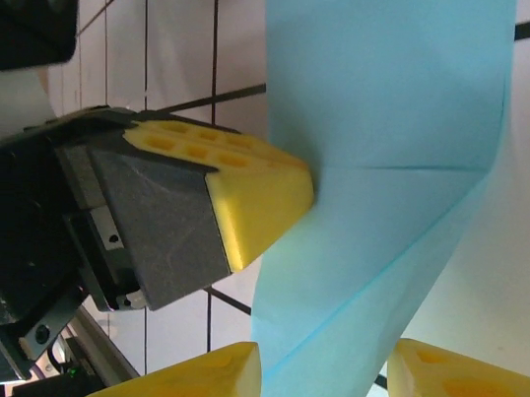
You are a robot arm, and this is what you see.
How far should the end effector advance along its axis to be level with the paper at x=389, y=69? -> 0.057 m
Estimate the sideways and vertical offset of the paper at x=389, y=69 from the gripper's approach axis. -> right 0.021 m / up 0.060 m
